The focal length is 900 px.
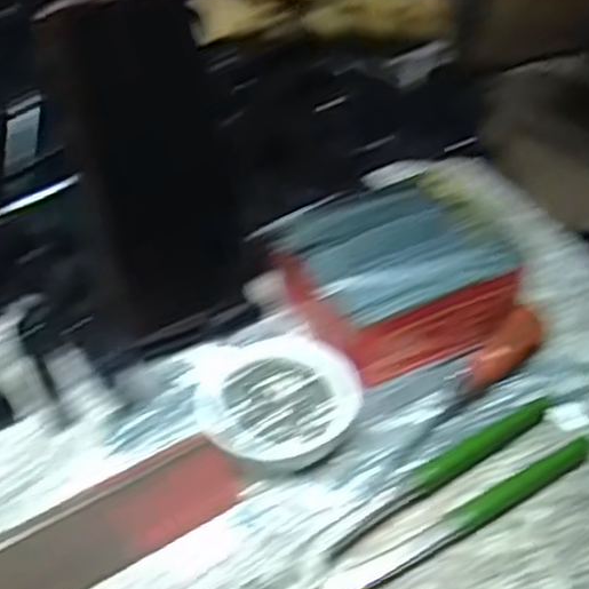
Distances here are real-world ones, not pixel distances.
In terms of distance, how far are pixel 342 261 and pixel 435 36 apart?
335 millimetres

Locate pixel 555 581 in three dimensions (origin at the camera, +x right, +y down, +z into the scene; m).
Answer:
(0.123, 0.135, 0.404)

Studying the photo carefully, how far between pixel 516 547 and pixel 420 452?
0.230 feet

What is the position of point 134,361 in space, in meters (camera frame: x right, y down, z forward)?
(-0.089, 0.039, 0.503)

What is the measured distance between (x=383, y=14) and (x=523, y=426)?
16.46 inches

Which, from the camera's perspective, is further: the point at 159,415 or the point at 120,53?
the point at 120,53

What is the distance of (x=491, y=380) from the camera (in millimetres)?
490

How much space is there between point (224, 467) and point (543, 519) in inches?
6.27

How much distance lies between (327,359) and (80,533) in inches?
6.07

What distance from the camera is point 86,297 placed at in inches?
20.37

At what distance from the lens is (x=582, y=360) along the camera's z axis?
51.6 centimetres

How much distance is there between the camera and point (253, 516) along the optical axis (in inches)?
16.68

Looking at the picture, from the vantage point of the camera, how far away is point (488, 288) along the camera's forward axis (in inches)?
20.36

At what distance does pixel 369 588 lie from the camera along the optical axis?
39.6 centimetres

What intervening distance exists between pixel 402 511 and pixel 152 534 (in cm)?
12.1

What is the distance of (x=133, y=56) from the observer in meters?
0.53

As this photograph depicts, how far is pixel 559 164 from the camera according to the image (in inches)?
27.92

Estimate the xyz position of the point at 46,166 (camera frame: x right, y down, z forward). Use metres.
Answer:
(-0.148, -0.074, 0.559)

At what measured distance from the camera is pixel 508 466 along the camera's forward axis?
454mm
